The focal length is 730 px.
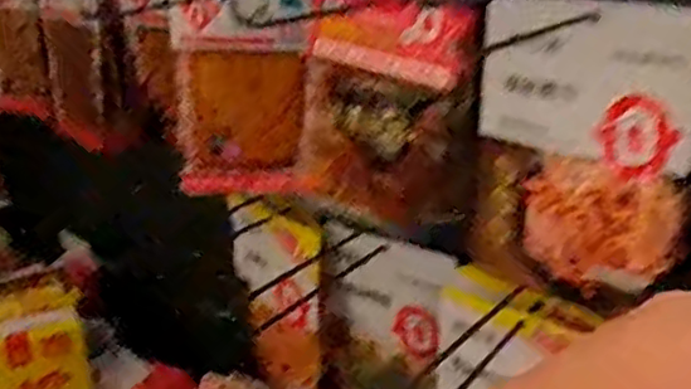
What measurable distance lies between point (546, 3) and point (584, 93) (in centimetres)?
7.9

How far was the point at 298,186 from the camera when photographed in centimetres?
81.2

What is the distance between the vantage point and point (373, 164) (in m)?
0.74

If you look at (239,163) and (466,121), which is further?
(239,163)

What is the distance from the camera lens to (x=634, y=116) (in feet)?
1.90

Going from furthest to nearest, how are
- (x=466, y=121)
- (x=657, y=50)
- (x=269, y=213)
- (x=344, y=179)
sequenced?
(x=269, y=213)
(x=344, y=179)
(x=466, y=121)
(x=657, y=50)

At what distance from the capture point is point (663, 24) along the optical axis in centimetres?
54.6

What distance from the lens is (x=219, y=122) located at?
33.28 inches

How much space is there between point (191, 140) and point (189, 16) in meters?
0.15

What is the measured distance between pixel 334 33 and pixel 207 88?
18.5cm

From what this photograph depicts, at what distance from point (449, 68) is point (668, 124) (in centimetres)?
19.1

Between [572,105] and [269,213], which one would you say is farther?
[269,213]

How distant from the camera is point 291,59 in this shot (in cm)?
77.5

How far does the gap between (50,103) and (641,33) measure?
836 mm

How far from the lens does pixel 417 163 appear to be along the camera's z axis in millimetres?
718

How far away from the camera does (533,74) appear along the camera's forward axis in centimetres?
61.8

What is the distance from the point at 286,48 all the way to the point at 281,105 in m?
0.07

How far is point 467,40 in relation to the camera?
0.66 m

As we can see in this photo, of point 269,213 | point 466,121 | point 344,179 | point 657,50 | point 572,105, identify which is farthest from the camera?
point 269,213

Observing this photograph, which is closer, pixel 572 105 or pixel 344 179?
pixel 572 105

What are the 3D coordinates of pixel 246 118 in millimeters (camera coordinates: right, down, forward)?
(-115, -88, 835)

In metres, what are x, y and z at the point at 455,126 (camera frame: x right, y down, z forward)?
(0.102, -0.065, 0.697)

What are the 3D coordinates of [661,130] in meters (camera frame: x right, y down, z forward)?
(0.239, -0.050, 0.570)
